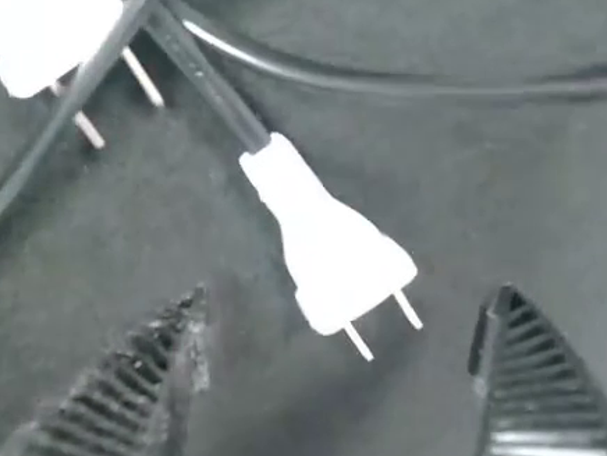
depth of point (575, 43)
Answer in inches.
Close to 5.7 inches.
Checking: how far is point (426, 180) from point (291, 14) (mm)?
Best guess: 49 millimetres.
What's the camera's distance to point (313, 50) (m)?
Looks like 0.126 metres.
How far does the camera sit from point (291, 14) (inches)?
4.8 inches or so.
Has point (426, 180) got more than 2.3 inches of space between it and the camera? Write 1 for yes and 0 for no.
1
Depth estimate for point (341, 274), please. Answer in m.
Maybe 0.141 metres.
